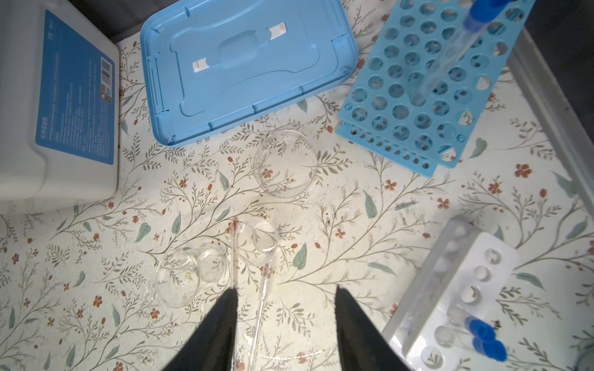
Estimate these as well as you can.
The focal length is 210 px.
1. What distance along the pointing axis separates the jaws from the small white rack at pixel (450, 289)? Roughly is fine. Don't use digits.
Seventy-one millimetres.
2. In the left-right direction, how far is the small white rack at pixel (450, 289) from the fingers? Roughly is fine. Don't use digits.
One hundred fifty-nine millimetres to the right.
